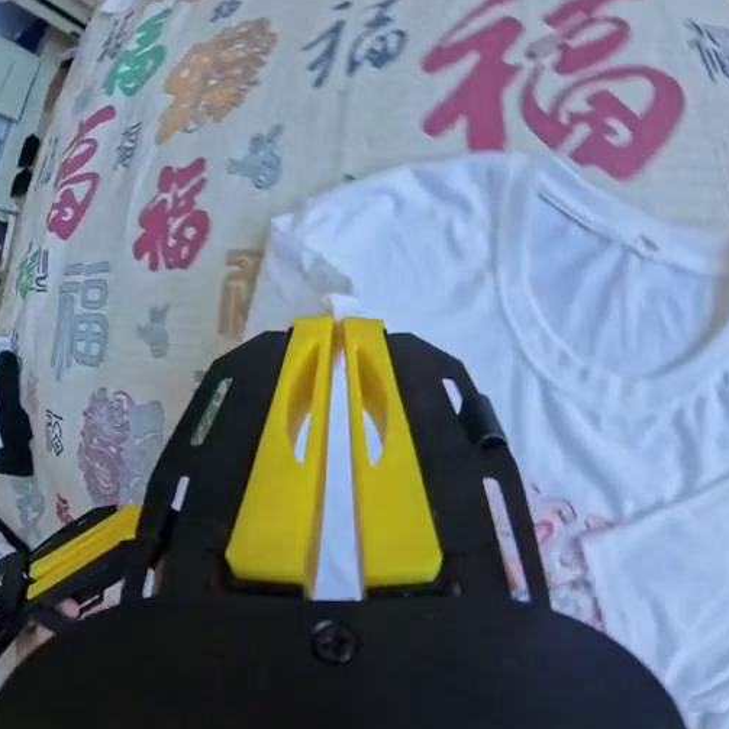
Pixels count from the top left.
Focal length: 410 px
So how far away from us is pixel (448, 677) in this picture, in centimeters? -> 4
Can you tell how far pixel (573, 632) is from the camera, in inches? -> 2
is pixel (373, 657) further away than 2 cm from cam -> yes
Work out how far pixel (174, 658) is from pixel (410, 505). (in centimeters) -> 5
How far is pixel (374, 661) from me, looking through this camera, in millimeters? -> 46
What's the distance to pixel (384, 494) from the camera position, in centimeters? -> 7
